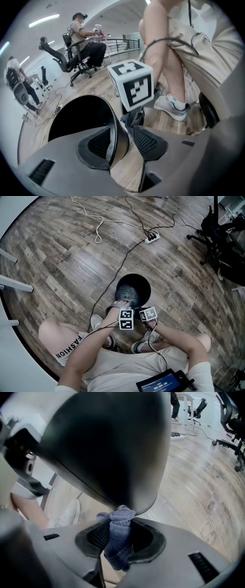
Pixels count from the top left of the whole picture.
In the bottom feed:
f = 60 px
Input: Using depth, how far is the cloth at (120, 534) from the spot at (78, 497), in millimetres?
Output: 406 mm
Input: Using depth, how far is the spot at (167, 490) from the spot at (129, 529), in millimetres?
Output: 223 mm
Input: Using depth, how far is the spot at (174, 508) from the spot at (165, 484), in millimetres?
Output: 102 mm
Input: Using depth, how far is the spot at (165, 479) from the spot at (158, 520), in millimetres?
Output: 175 mm
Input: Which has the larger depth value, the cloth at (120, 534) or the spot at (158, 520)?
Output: the spot at (158, 520)
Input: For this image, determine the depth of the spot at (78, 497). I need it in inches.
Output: 14 in
